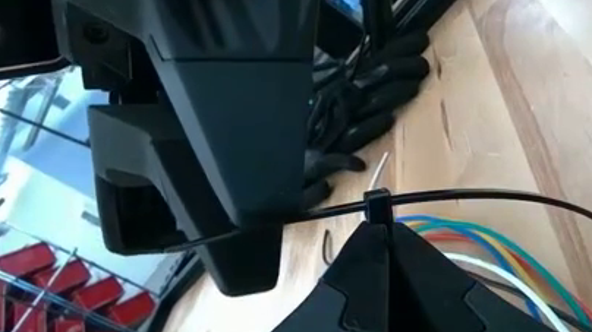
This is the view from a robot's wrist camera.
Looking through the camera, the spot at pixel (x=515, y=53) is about 23 cm away.
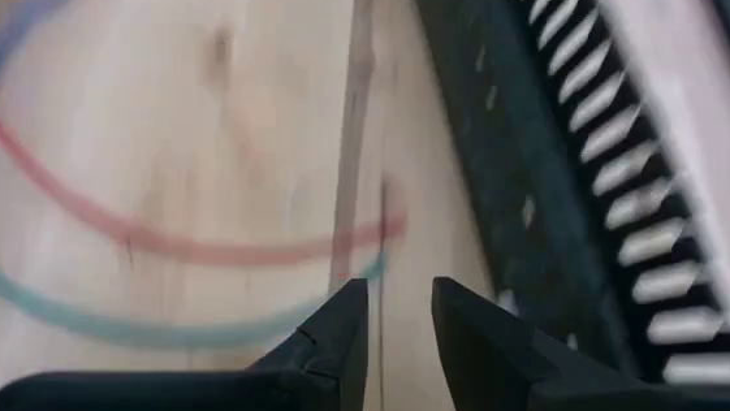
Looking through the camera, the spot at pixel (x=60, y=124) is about 14 cm away.
